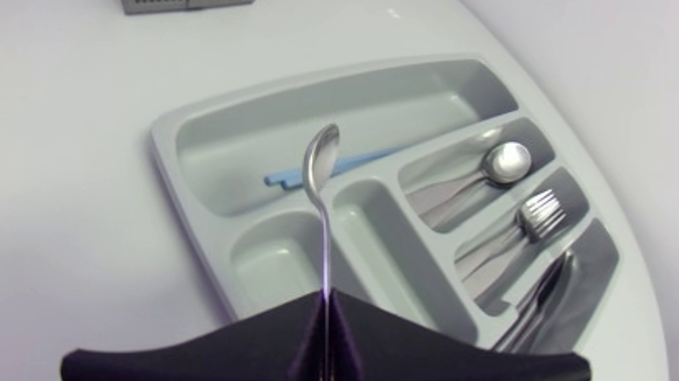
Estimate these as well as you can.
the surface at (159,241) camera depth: 207mm.
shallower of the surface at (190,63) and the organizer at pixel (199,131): The organizer at pixel (199,131).
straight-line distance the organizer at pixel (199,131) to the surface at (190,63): 98mm.
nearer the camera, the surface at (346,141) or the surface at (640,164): The surface at (346,141).
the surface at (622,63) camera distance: 467mm.
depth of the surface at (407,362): 50mm.
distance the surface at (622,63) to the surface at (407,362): 665mm.
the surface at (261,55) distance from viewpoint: 331mm.
